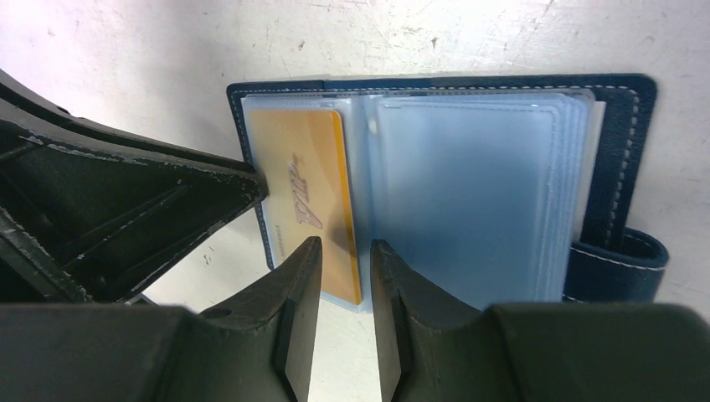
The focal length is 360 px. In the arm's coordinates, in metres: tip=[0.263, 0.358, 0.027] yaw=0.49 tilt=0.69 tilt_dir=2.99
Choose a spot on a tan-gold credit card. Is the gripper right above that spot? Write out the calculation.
Tan-gold credit card: pixel (296, 140)
Spot straight below the gripper: (349, 240)
Error right in the picture ~ -0.027 m
Error up in the picture ~ 0.038 m
Picture right, in the arm's axes = (cos(yaw), sin(yaw)) = (cos(0.49), sin(0.49)) = (0.882, 0.471)
Picture up, in the arm's axes = (-sin(yaw), cos(yaw)) = (-0.471, 0.882)
Move = error right * picture right + error up * picture up = -0.027 * (0.882, 0.471) + 0.038 * (-0.471, 0.882) = (-0.042, 0.021) m
Goal = tip + move = (0.263, 0.358) + (-0.042, 0.021) = (0.221, 0.379) m
Length of the move = sqrt((-0.042)**2 + 0.021**2) = 0.047 m
Lined up (within 0.02 m)? 0.047 >= 0.02, so no
